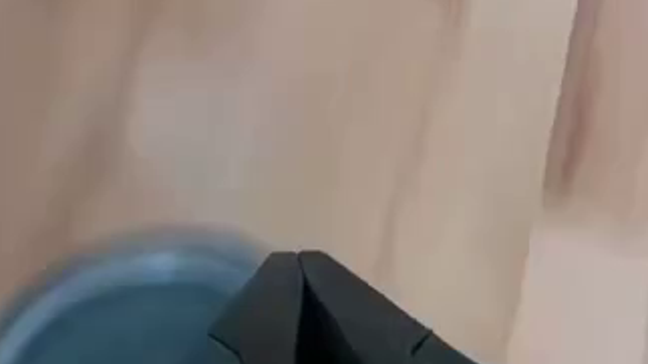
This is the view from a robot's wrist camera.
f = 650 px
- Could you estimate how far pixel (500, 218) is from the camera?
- 19.4 cm
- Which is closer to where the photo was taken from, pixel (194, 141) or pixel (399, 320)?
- Pixel (399, 320)
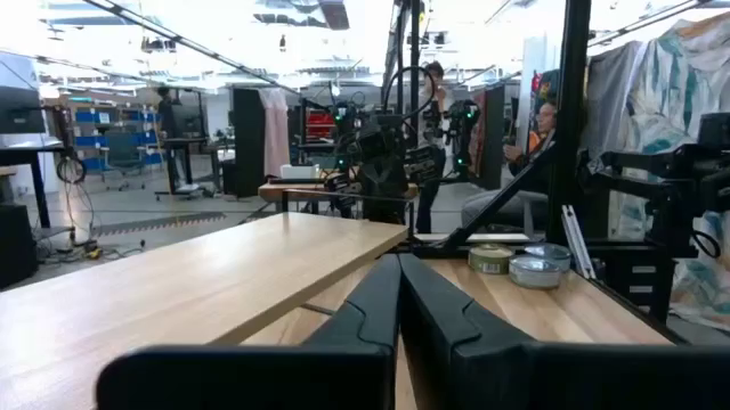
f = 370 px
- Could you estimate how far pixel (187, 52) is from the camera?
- 472.4 cm
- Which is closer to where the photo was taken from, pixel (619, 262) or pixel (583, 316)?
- Pixel (583, 316)
